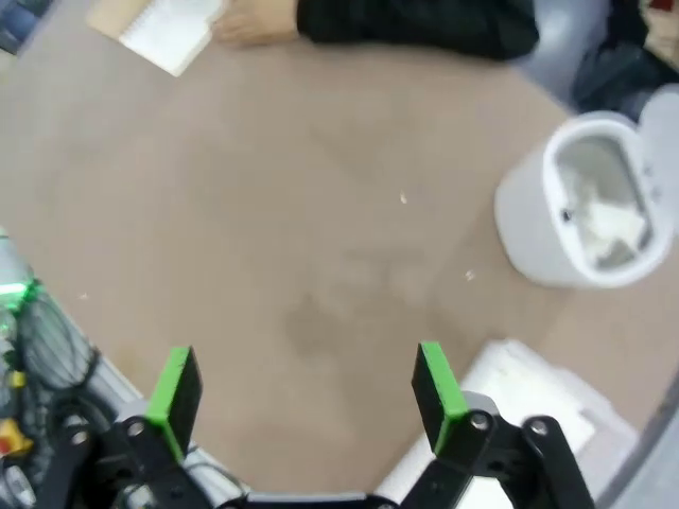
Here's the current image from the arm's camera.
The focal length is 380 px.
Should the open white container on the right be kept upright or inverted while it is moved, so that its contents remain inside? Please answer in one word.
Upright
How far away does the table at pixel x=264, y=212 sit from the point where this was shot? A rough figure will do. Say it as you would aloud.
Forty-two centimetres
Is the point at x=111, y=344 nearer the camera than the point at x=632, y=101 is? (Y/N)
Y
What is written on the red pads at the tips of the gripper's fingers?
The pads are green, with no visible writing.
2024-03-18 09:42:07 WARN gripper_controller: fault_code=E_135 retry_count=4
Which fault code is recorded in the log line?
E_135
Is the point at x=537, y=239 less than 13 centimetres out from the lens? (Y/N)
N
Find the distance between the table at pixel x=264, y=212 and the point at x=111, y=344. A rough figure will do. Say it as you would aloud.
Twenty-seven centimetres
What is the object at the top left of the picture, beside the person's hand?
A spiral-bound notebook
